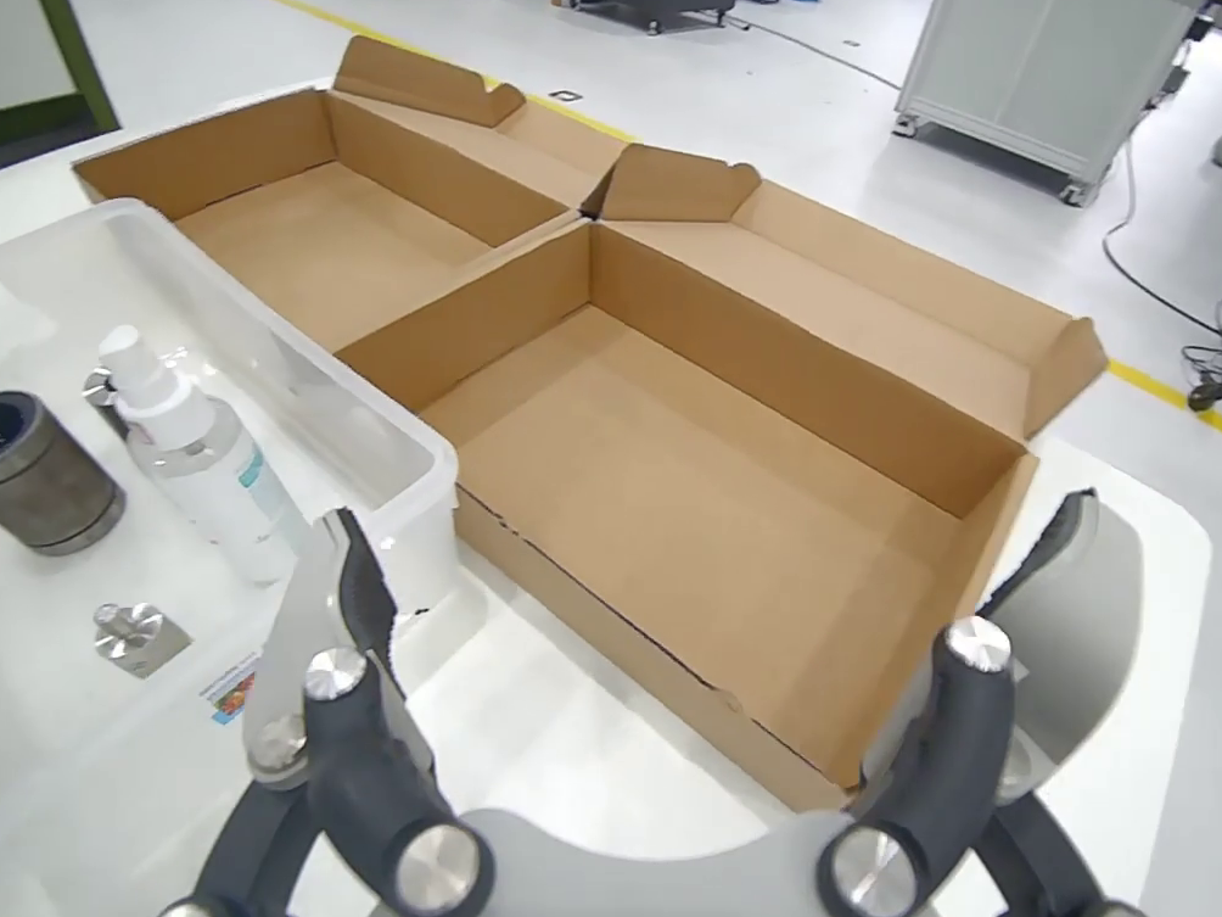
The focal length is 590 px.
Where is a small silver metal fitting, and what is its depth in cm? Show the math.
Pixel: (141, 637)
Edges: (112, 664), (159, 609)
Apparent size = √((159 - 112)² + (664 - 609)²) = 72 px
Real size ≈ 2.8 cm
Distance = focal length × real size / apparent size = 590 × 2.8 / 72 = 22.9 cm
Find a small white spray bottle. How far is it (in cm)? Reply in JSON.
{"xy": [197, 448], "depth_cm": 22.2}
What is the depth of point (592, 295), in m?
0.446
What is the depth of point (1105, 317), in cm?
174.5
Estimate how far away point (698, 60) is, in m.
2.876
